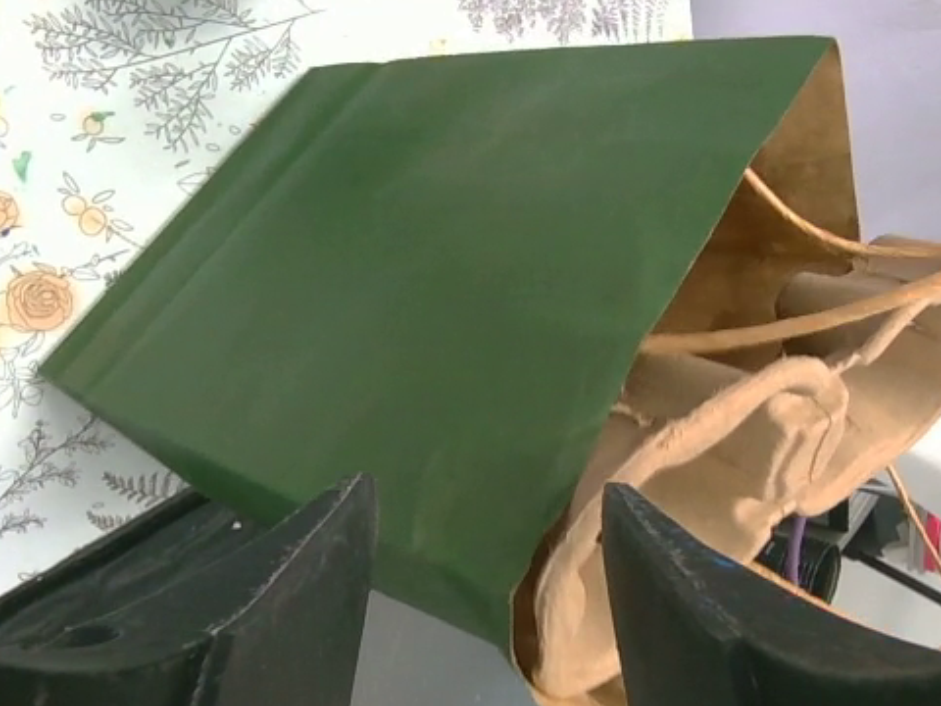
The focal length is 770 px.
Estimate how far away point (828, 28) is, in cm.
65.6
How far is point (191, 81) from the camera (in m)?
0.369
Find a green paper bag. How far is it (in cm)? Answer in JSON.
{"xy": [414, 285], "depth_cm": 24.7}
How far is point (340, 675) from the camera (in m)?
0.119
